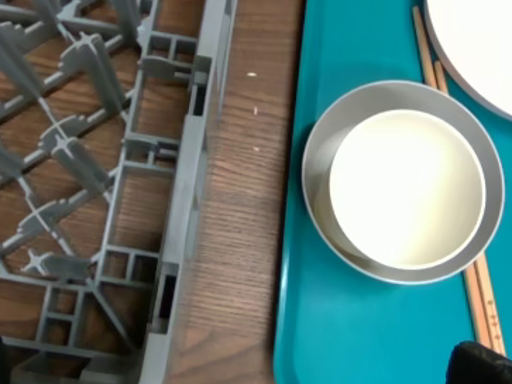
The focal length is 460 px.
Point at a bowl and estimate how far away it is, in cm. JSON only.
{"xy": [395, 123], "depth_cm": 22.3}
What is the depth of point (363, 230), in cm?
21.5
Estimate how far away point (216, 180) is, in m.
0.31
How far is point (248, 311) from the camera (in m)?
0.29
